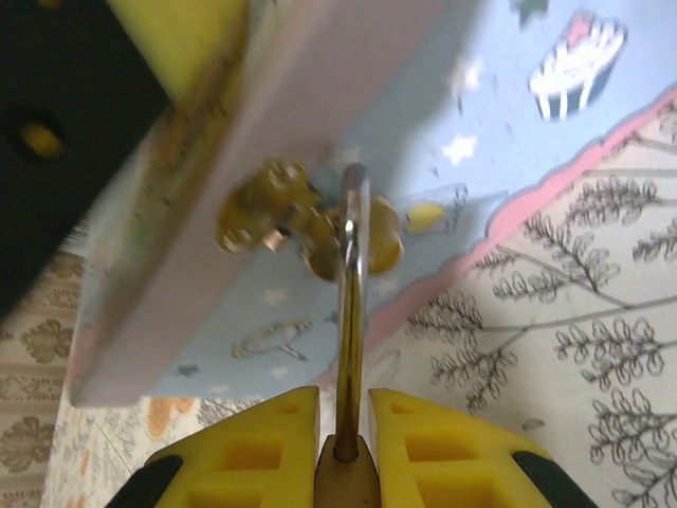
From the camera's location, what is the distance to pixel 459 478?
0.059 m

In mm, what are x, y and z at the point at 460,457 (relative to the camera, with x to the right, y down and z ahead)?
(21, 36, 72)

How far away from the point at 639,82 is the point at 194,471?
0.353 feet

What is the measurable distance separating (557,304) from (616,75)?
48 millimetres

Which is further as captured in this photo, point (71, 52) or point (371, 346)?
point (371, 346)

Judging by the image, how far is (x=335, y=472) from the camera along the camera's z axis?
0.078 meters

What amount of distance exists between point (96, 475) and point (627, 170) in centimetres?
40.0

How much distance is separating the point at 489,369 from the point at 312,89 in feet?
0.253

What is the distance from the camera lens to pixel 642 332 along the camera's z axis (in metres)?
0.079

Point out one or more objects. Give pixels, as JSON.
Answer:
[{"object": "padlock", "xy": [352, 302]}]

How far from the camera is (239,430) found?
7.3cm

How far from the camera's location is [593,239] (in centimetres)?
9.0

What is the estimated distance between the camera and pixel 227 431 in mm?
73

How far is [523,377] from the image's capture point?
94mm

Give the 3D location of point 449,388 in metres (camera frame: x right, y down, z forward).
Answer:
(0.028, 0.035, 0.108)

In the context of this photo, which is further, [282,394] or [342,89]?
[282,394]

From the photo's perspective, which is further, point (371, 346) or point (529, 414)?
point (371, 346)

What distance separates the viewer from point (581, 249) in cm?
9.2
